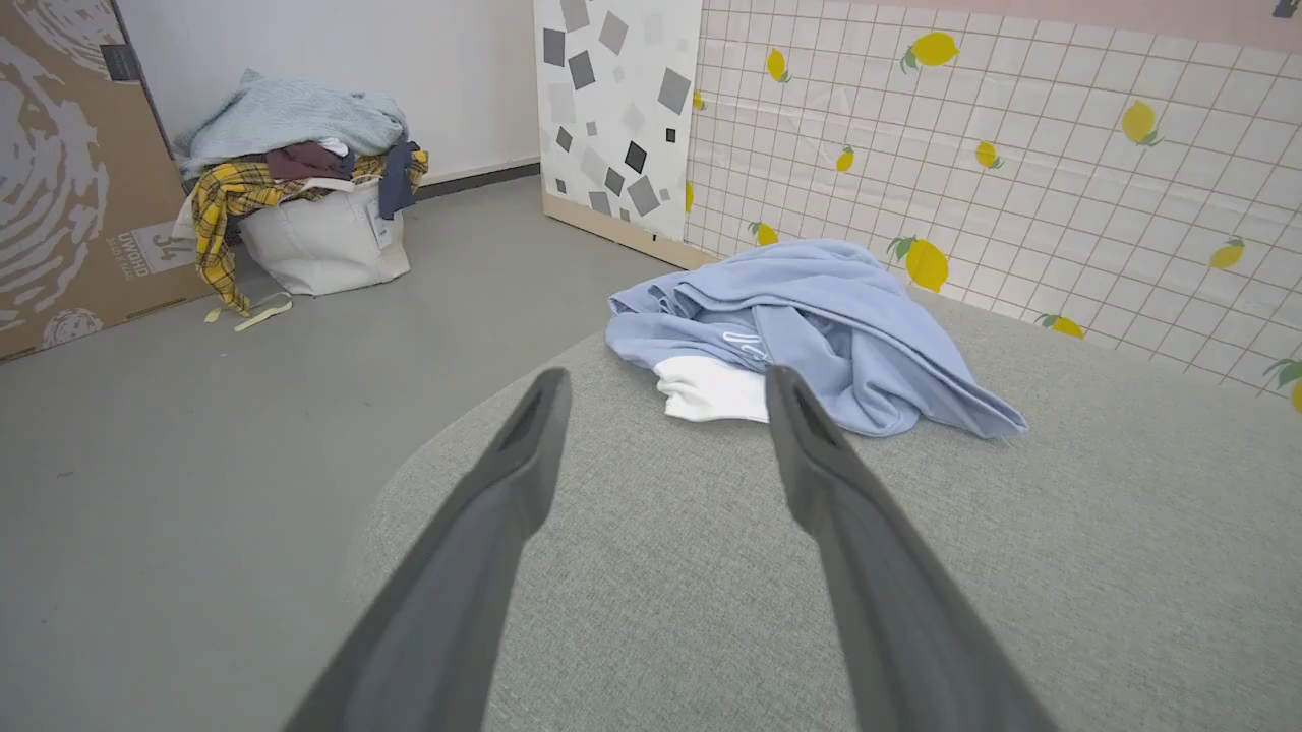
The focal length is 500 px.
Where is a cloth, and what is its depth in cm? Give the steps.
Location: (278, 113)
Edge pixels: (197, 127), (394, 101)
Span in the image = √((394 − 197)² + (127 − 101)²) = 199 px
Actual span ≈ 40.6 cm
Distance from the camera = focal length × actual span / span in the image = 500 × 40.6 / 199 = 102.0 cm
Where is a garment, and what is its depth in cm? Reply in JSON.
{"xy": [300, 161], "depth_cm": 96.6}
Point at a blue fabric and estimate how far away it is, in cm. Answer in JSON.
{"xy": [797, 306], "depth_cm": 32.4}
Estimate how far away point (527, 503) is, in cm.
8.3
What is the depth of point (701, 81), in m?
1.084
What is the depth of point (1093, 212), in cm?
76.1
